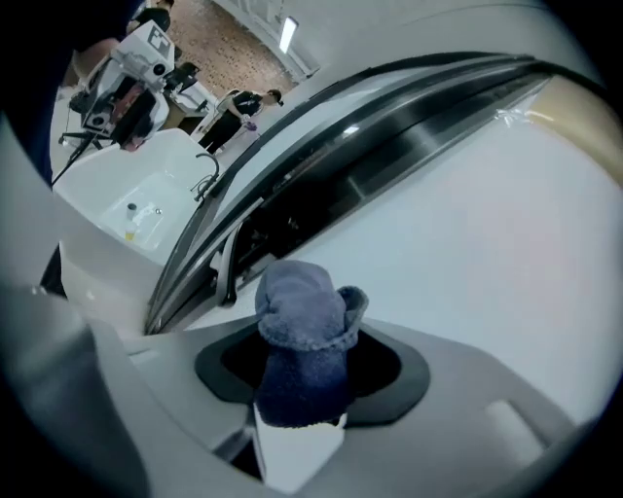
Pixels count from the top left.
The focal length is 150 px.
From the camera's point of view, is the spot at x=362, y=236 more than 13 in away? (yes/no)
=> No
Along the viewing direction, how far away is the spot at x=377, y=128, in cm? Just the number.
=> 15.6
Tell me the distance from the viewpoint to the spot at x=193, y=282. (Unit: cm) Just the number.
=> 25.7
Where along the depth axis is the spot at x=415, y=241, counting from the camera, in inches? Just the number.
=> 4.0
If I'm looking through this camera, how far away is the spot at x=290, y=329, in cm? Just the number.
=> 7.0
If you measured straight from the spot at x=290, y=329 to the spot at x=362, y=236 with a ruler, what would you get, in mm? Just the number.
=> 100
